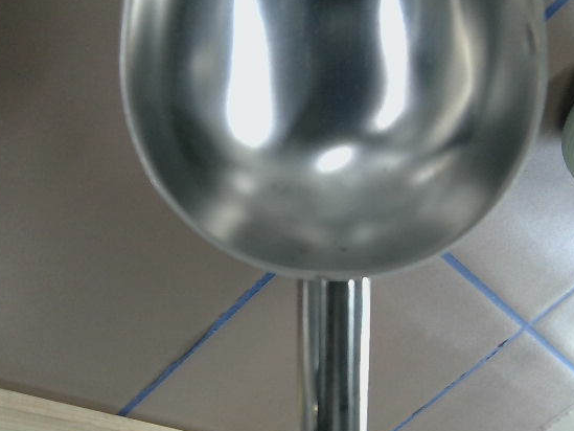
The camera sees the surface at (298, 244) at a depth of 11.8cm.
Relative to the surface at (560, 41), the surface at (555, 378) is further back by 41.2cm.
The distance between the lens and the surface at (224, 319) is 45.9cm.
